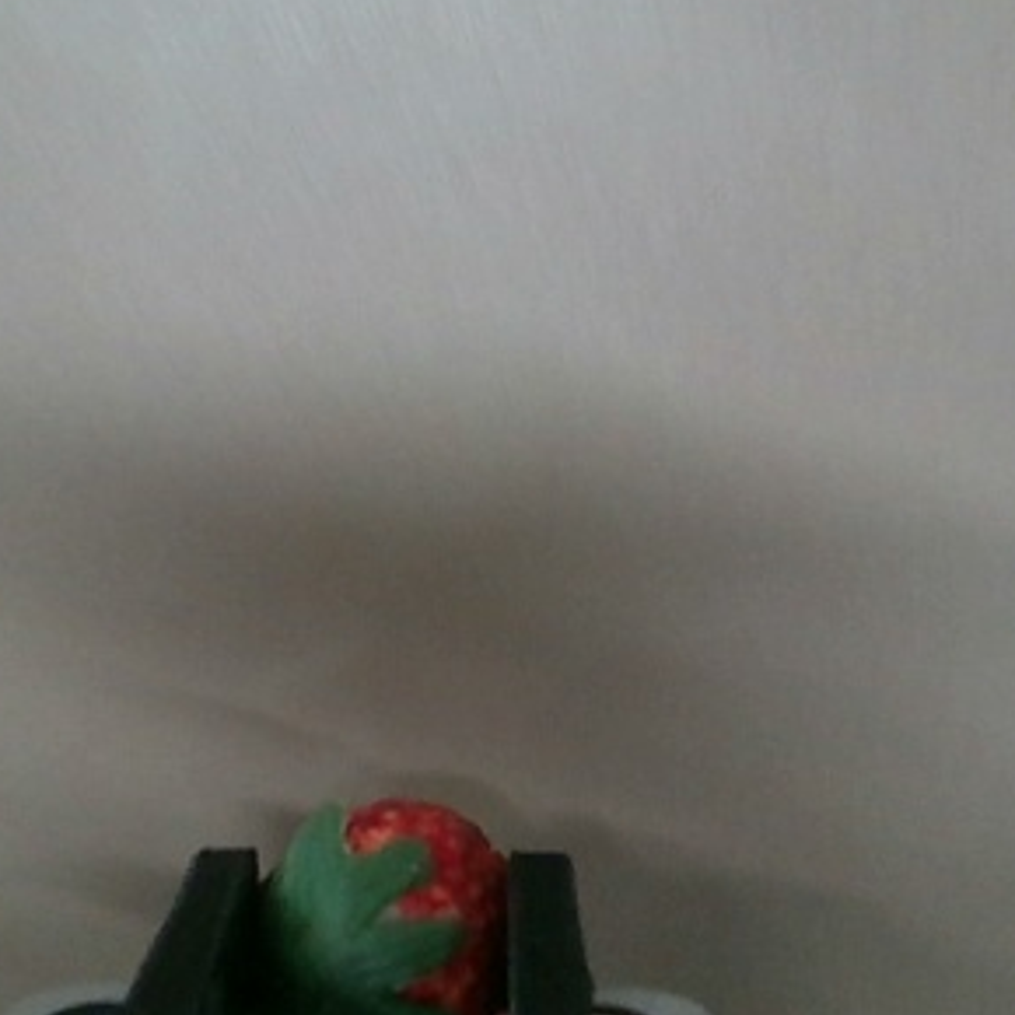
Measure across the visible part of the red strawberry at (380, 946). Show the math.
Actual size ≈ 2.6 cm
Opposite edges: (264, 946), (505, 946)
Size in pixels = 505 - 264 = 241 px
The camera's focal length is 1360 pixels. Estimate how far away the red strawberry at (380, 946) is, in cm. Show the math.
Distance = focal length × actual size / size in pixels = 1360 × 2.6 / 241 = 14.7 cm
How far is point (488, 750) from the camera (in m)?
0.178
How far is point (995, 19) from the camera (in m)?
0.167
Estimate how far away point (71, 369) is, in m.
0.171
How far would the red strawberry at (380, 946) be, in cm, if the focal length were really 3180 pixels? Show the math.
Distance = focal length × actual size / size in pixels = 3180 × 2.6 / 241 = 34.3 cm
